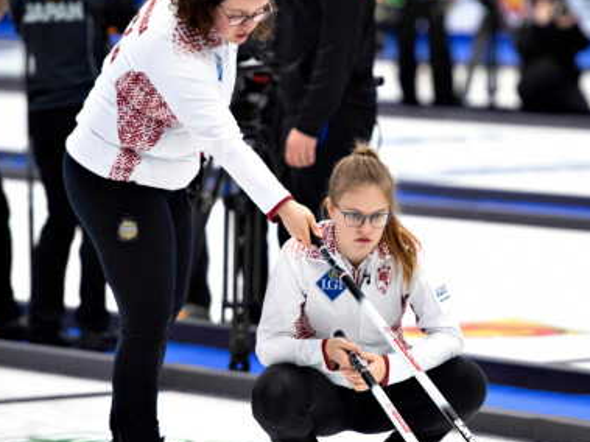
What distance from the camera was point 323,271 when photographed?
901cm

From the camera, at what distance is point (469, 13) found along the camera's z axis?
44955mm

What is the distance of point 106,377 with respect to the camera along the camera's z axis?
12.5 metres

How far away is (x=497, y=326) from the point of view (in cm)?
1416

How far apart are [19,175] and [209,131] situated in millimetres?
15045

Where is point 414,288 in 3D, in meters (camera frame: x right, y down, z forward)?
(0.30, 0.17, 9.12)

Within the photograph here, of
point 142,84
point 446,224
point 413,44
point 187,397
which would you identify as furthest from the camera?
point 413,44

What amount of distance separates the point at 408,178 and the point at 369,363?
14.7 meters

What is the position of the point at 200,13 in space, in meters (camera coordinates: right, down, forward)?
(-0.22, -0.48, 8.56)

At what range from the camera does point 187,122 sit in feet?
28.1

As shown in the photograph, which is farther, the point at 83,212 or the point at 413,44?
the point at 413,44

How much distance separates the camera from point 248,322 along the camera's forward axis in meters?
12.1

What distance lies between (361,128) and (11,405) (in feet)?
4.78

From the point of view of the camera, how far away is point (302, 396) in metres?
8.81

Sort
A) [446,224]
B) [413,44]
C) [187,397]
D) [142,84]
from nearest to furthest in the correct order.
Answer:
1. [142,84]
2. [187,397]
3. [446,224]
4. [413,44]

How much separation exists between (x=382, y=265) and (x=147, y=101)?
0.74 metres

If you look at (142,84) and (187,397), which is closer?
(142,84)

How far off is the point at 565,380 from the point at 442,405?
357cm

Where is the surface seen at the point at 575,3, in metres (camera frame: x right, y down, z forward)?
(3.24, -2.51, 42.51)

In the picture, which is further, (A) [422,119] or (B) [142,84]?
(A) [422,119]

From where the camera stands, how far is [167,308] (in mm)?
9112

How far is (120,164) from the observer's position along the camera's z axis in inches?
350

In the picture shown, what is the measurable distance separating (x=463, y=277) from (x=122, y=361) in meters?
7.62
